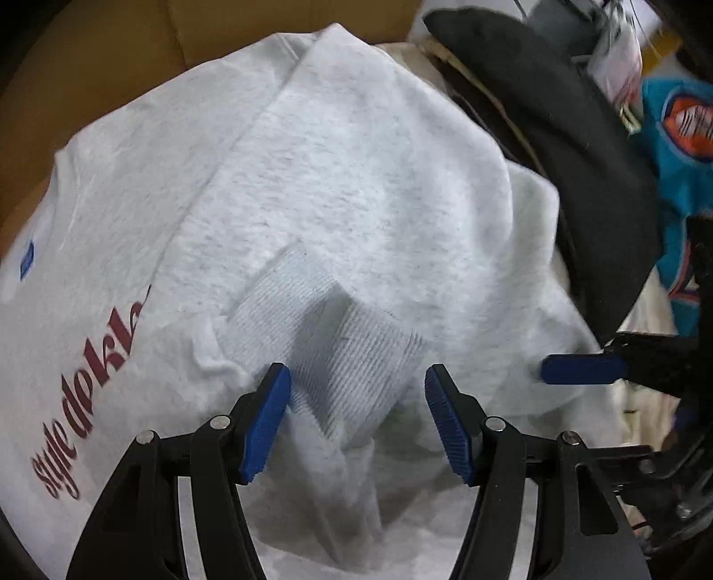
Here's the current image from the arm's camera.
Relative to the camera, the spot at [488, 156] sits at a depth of 0.148 m.
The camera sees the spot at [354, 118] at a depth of 0.153 m.
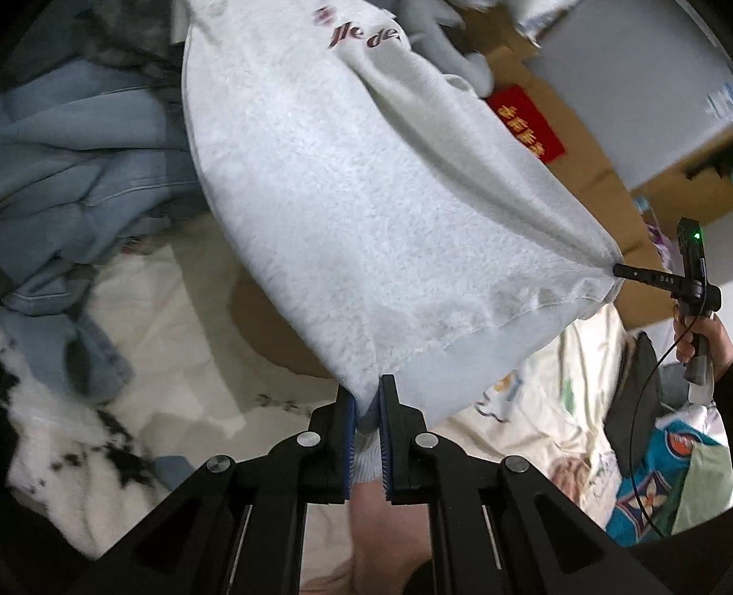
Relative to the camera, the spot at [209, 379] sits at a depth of 0.251 m.
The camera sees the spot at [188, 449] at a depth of 0.220 m.
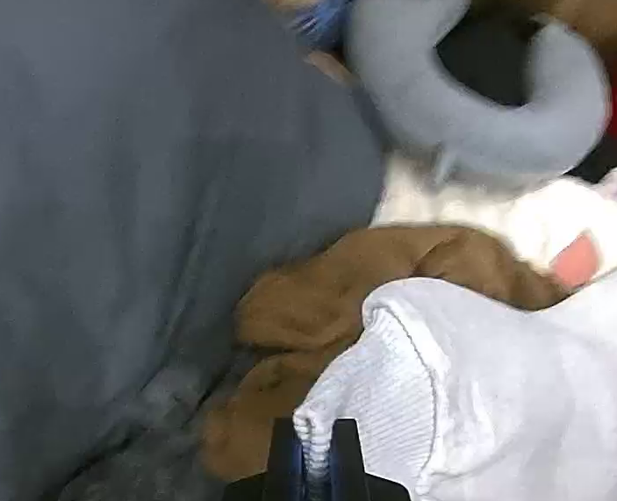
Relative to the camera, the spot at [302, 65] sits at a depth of 0.476 m.
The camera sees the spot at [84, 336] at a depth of 0.374 m.
